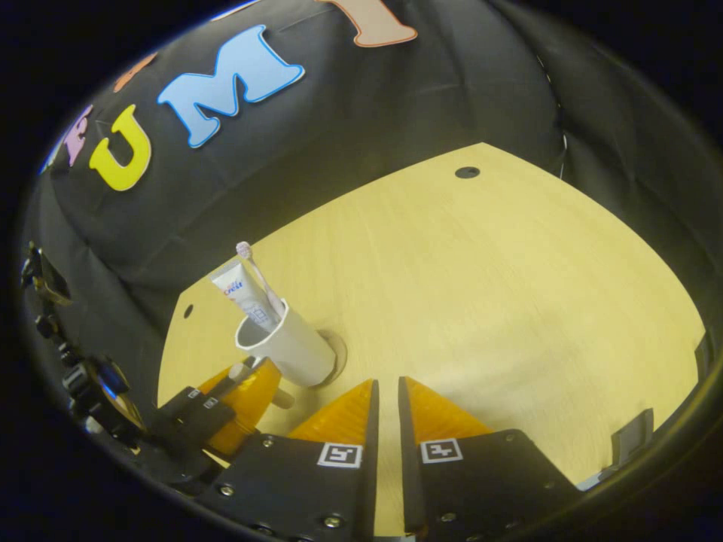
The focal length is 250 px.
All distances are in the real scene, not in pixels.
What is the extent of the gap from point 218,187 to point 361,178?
0.379m

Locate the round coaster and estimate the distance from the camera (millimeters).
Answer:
(340, 352), 311 millimeters

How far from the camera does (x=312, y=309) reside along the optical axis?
39.7 centimetres

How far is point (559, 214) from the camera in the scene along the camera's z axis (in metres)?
0.293

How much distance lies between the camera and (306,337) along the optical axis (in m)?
0.254

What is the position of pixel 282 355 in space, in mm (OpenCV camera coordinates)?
(-84, 99, 228)

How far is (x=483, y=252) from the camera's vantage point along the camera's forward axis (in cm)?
31.9

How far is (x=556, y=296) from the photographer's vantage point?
22.2 cm

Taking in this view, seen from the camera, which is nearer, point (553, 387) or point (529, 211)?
point (553, 387)

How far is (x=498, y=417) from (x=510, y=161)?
1.982 ft

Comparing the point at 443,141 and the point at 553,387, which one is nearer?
the point at 553,387

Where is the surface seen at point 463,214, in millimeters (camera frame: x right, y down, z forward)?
(180, -115, 394)

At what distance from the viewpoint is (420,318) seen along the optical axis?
29.6 cm

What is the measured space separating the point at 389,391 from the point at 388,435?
0.197 ft

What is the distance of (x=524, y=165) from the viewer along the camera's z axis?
16.70 inches

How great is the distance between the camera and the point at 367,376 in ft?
0.888

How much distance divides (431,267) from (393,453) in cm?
28.6

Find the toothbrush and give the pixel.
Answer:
(252, 267)

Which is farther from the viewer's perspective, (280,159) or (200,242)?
(200,242)
